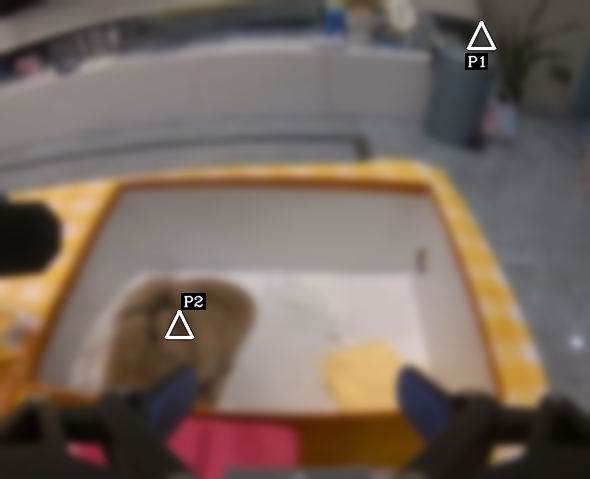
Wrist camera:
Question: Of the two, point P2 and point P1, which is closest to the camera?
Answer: point P2

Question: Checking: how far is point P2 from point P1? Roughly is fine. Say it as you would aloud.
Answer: one hundred ninety-five centimetres

